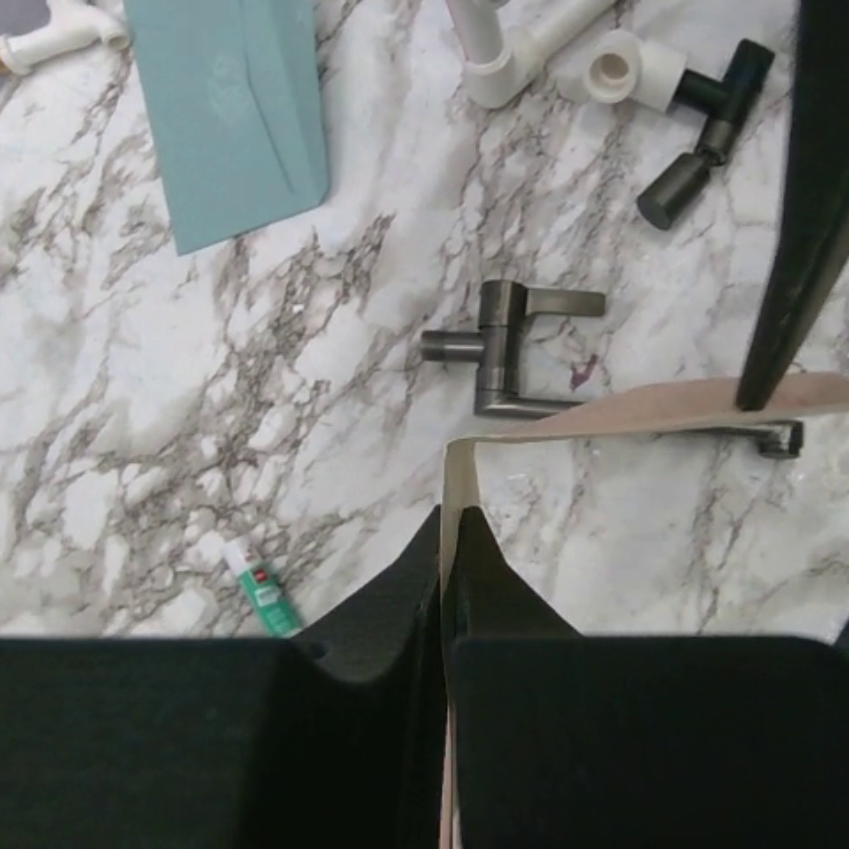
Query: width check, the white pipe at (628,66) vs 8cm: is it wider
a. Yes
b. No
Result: b
